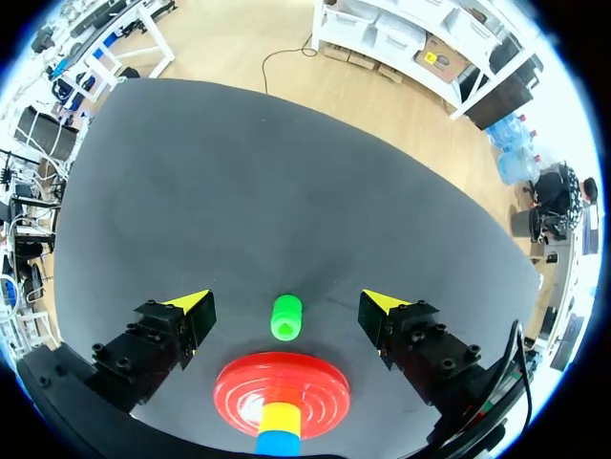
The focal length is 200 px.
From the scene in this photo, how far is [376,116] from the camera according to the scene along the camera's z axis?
96.0cm

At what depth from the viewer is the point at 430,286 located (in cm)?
19.4

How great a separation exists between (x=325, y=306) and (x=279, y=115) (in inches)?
8.43

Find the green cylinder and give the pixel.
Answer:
(286,317)

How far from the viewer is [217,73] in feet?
3.358

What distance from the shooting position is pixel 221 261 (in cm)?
19.6

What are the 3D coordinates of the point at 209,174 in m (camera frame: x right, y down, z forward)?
(-0.091, -0.053, 0.202)

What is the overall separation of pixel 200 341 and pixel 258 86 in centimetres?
128.9

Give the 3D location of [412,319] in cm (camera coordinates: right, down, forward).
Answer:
(4.6, 3.8, 6.2)

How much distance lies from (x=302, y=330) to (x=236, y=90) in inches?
11.59

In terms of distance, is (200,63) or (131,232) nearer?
(131,232)

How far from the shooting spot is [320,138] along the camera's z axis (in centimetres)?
20.5

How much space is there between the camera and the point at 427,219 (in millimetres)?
199

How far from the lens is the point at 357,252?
0.197 meters

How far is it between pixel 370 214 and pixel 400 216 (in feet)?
0.120

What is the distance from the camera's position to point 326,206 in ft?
0.656

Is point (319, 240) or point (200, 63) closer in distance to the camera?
point (319, 240)

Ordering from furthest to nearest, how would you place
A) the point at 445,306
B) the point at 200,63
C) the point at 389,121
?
the point at 200,63 > the point at 389,121 > the point at 445,306
